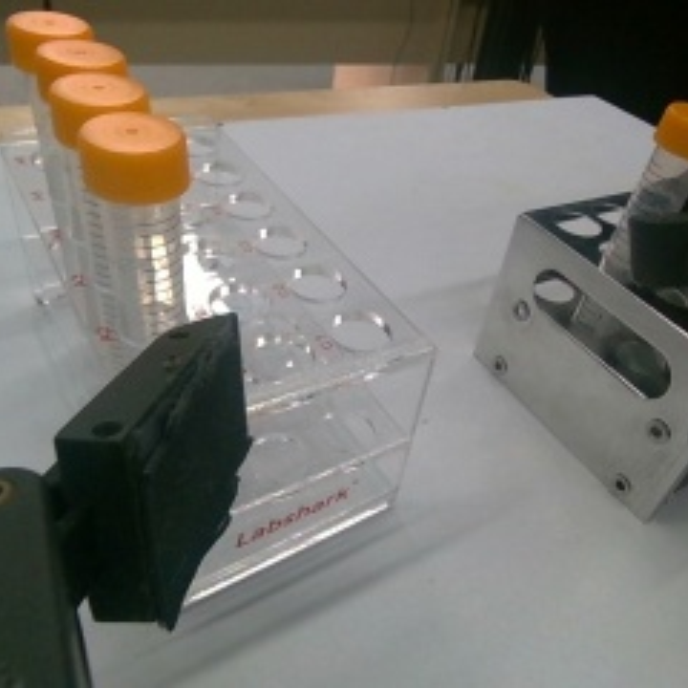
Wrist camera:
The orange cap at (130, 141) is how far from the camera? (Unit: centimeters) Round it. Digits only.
12
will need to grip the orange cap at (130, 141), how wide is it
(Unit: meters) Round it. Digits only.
0.02
